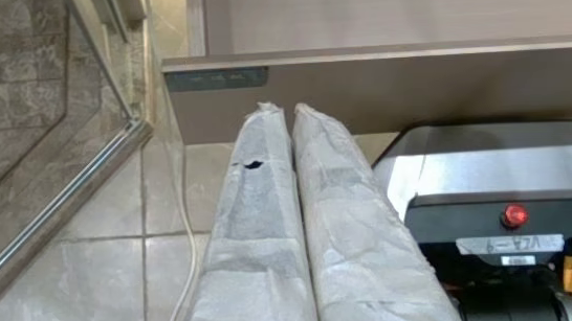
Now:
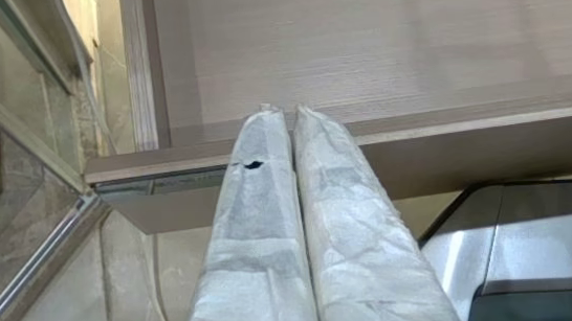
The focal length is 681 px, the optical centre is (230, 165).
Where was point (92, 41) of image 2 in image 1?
[147, 2]
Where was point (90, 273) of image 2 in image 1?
[131, 183]
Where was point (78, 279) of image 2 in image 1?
[121, 187]
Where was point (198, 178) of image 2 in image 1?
[233, 72]
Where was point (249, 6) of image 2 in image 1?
out of view
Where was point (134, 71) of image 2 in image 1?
[191, 9]
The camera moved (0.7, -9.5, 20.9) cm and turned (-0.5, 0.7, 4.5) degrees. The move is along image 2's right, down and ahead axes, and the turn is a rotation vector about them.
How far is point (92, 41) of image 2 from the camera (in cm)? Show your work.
In image 1: (147, 2)
Lens distortion: small
With the camera's turn undone = (147, 2) rotated by (0.5, -0.7, -4.5) degrees = (126, 3)
Disparity in y = 3 − 41 = -38 px
Pixels from centre = 3 − 165 = -162 px
Depth = (focal length × move down − pixels from centre × move ahead) / disparity = (681 × (-9.5) − (-162) × 20.9) / (-38) = (-6469.5 − (-3385.8)) / (-38) = -3083.7 / (-38) = 81.1 cm
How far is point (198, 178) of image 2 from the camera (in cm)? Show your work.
In image 1: (233, 72)
Lens distortion: small
With the camera's turn undone = (233, 72) rotated by (0.5, -0.7, -4.5) degrees = (217, 66)
Disparity in y = 66 − 178 = -112 px
Pixels from centre = 66 − 165 = -99 px
Depth = (focal length × move down − pixels from centre × move ahead) / disparity = (681 × (-9.5) − (-99) × 20.9) / (-112) = (-6469.5 − (-2069.1)) / (-112) = -4400.4 / (-112) = 39.3 cm
